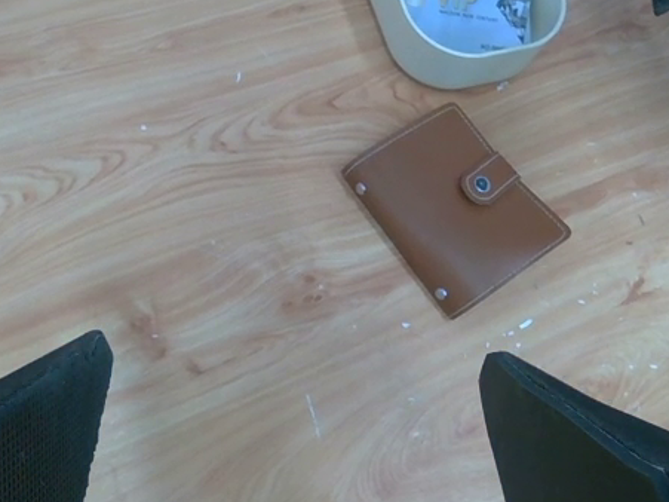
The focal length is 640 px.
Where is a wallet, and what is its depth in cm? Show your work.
Pixel: (472, 227)
Opposite edges: (402, 131), (511, 278)
Apparent size = sqrt((511 - 402)^2 + (278 - 131)^2) = 183 px
Real size: about 10.1 cm
Depth = focal length * real size / apparent size = 640 * 10.1 / 183 = 35.3 cm
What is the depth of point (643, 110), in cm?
41.2
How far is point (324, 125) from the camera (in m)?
0.379
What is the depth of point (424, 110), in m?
0.391
